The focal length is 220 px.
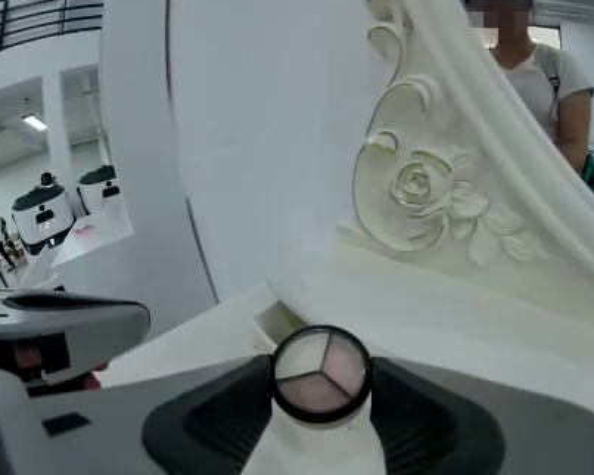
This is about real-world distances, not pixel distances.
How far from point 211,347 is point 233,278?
1.806ft

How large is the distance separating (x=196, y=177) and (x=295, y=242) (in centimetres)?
52.8

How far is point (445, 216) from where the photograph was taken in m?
0.190

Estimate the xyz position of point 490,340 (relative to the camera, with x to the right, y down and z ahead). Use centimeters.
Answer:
(15.1, 8.1, 12.7)

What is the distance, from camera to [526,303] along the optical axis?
5.66 inches

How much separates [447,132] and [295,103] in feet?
0.826

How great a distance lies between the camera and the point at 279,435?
16.2 cm

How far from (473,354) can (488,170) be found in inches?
6.09

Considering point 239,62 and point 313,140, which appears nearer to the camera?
point 313,140

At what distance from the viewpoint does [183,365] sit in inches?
9.68

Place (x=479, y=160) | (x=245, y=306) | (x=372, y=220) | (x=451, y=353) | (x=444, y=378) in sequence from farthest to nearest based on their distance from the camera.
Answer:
1. (x=245, y=306)
2. (x=372, y=220)
3. (x=479, y=160)
4. (x=451, y=353)
5. (x=444, y=378)

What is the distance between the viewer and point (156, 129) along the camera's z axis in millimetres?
751

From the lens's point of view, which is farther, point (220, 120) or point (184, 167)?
point (184, 167)

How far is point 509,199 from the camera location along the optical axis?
0.143m

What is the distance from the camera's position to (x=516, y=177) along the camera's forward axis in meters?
0.126

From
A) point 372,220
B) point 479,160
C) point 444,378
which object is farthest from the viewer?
point 372,220

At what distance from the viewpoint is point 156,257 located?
2.895 feet

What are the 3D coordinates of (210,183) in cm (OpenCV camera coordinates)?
(-27.7, -17.0, 68.6)

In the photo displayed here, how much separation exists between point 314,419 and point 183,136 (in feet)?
2.996

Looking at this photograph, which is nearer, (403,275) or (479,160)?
(479,160)

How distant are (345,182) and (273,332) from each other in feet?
0.734

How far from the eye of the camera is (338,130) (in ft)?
0.972

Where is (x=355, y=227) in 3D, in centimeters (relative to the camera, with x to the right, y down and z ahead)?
(7.5, -1.3, 27.8)
